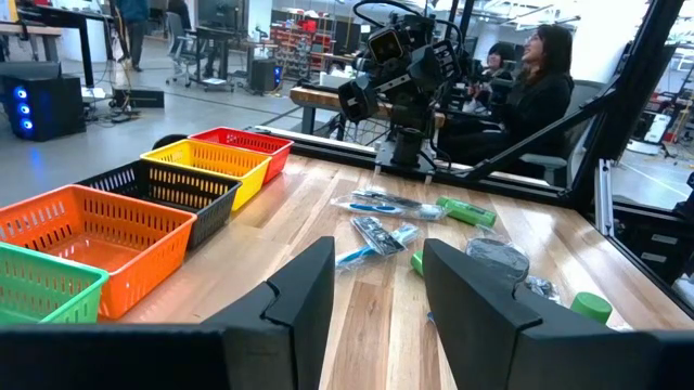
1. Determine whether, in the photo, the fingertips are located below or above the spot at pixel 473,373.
above
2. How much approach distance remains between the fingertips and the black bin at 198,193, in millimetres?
347
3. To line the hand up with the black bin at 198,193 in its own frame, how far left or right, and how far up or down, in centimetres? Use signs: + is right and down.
(-21.3, 9.9)
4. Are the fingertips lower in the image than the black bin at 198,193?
yes
